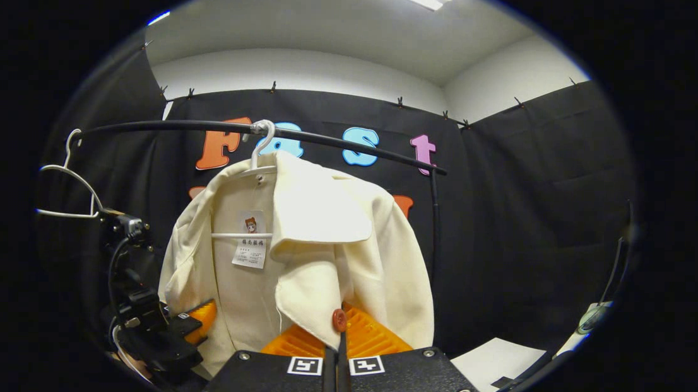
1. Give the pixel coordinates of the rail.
(356, 145)
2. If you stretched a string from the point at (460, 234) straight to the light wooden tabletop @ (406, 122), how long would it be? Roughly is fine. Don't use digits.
Not visible
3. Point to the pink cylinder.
Not in the image
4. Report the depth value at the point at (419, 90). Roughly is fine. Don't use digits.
One hundred eighty-one centimetres
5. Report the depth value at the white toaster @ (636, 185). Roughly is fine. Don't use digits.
Not found
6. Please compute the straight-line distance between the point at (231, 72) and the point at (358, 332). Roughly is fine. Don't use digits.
Two hundred seven centimetres
